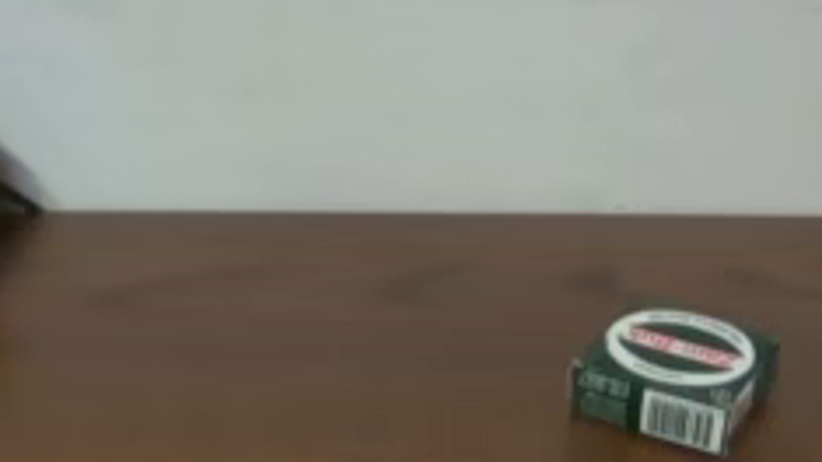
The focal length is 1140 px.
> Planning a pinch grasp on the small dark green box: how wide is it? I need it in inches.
2.6
